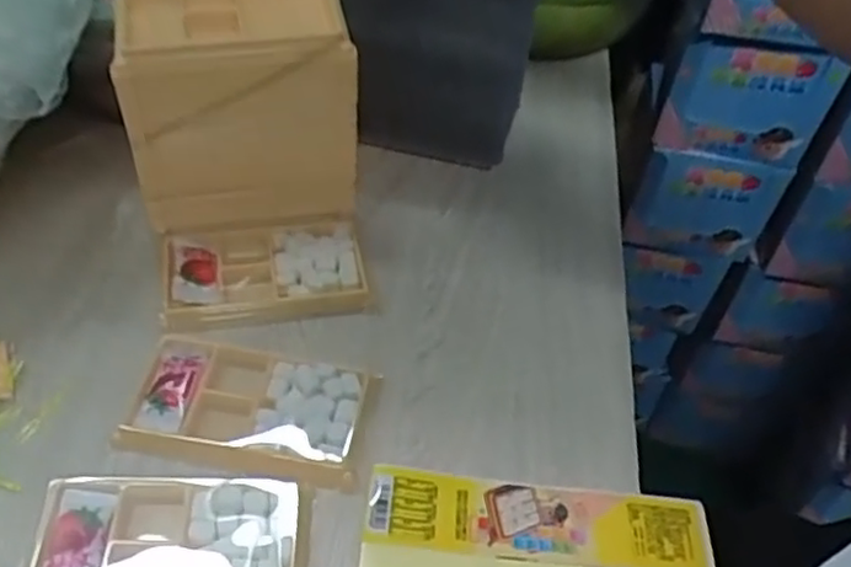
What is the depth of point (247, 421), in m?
0.436
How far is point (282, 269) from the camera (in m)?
0.508
